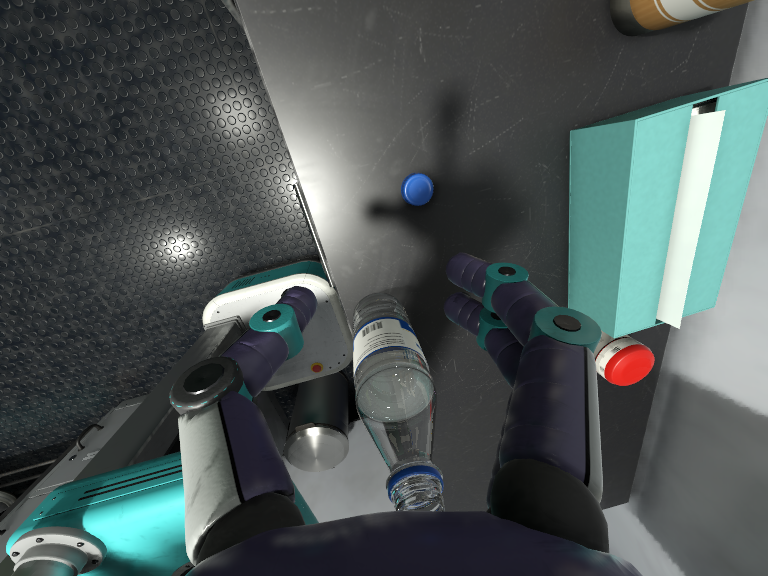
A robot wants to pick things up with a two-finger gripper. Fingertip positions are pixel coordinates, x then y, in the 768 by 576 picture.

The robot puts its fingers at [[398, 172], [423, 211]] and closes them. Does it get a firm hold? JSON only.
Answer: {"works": true}

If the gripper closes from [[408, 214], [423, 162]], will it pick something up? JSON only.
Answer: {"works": true}

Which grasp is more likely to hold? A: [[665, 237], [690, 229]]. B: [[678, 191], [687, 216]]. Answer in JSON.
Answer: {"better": "A", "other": "finger_hits_object"}

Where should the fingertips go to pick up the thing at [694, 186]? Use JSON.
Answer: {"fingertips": [[651, 242], [703, 224]]}

